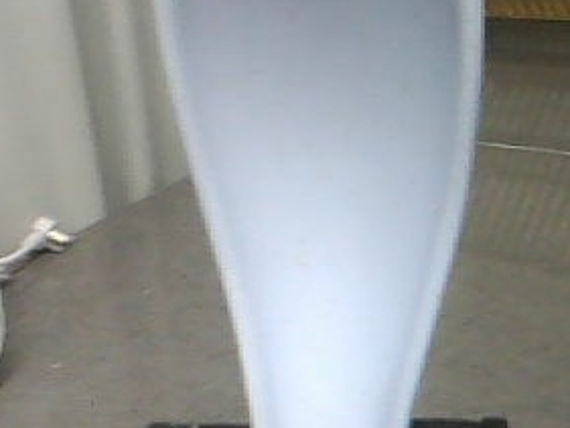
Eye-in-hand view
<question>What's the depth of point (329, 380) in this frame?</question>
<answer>around 11.5 centimeters</answer>
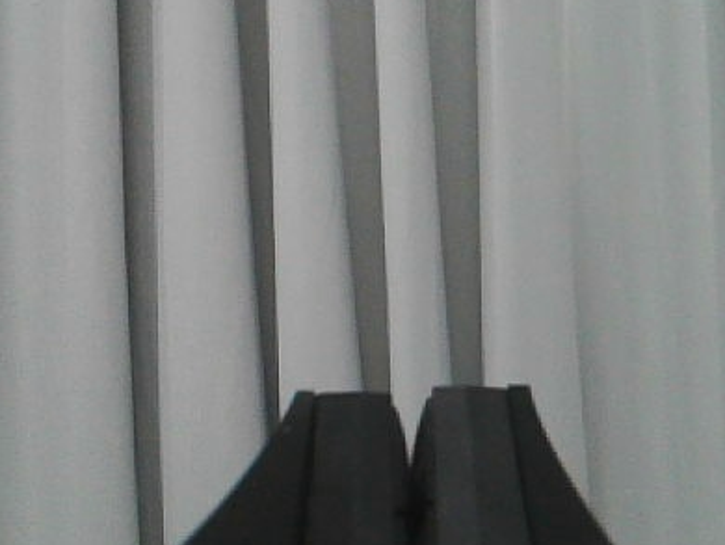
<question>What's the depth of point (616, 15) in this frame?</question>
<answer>around 71.7 centimeters</answer>
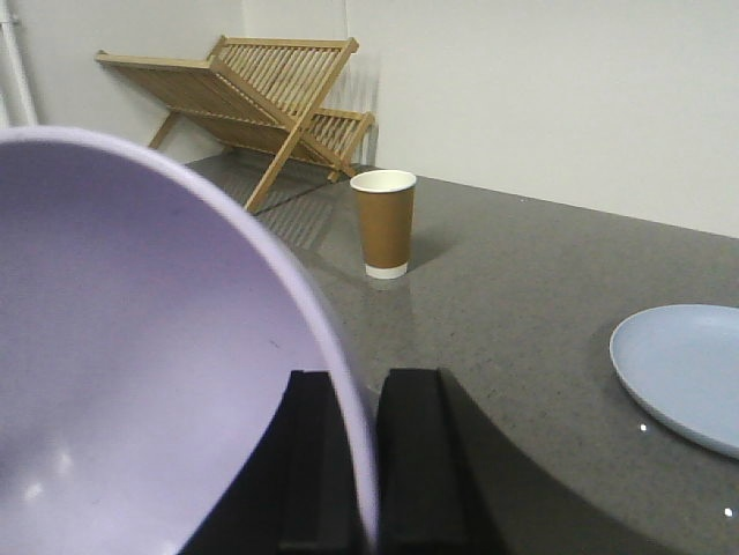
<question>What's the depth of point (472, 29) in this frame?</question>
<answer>around 102.6 centimeters</answer>
